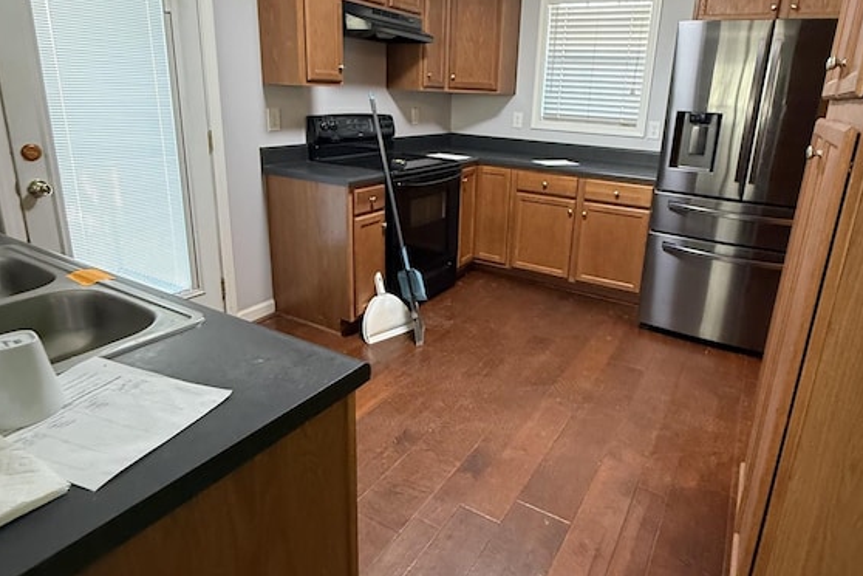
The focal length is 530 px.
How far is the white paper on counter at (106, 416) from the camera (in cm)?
73.7
